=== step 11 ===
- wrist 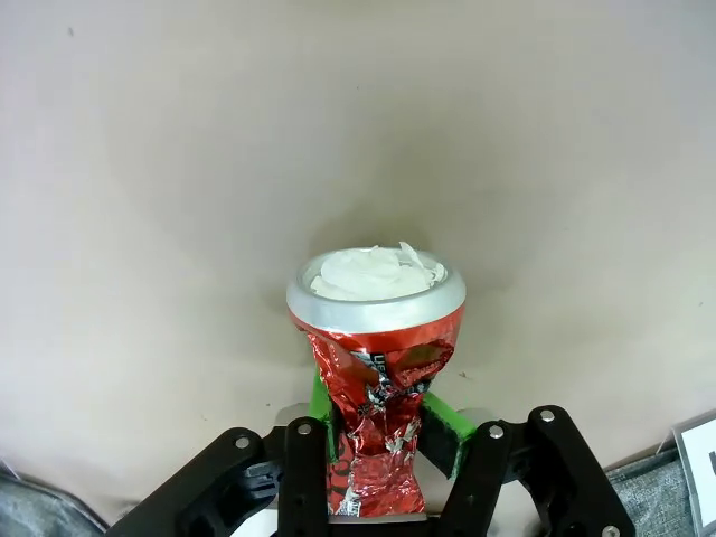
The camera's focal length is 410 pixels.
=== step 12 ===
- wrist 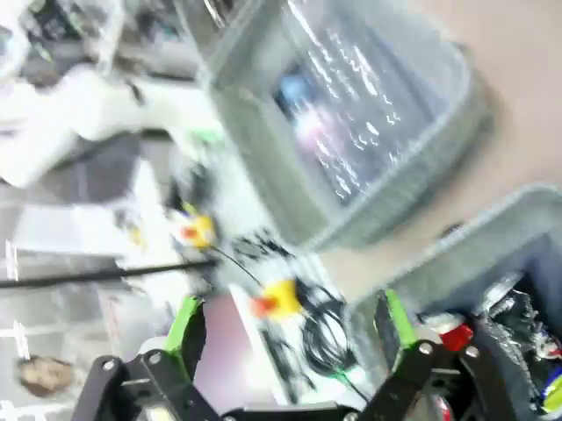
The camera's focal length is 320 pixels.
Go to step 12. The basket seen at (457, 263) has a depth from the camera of 26 centimetres.
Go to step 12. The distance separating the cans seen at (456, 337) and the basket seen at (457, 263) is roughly 7 centimetres.
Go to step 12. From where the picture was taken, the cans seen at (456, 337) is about 24 centimetres away.
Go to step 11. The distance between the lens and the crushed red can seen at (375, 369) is 11 centimetres.
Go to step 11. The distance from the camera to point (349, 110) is 12 centimetres.
